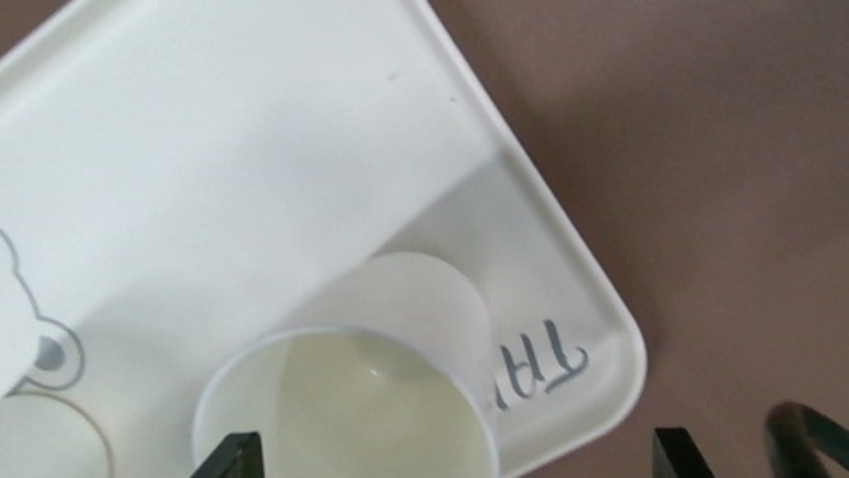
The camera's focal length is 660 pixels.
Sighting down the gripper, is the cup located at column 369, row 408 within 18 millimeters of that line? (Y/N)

N

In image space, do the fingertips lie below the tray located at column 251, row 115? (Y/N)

Y

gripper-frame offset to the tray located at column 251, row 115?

left by 74 millimeters, up by 81 millimeters and forward by 73 millimeters

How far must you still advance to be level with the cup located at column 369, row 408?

62 millimeters

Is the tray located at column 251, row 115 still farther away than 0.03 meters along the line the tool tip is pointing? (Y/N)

Y

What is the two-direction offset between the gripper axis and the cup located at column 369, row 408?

left by 34 millimeters and down by 20 millimeters

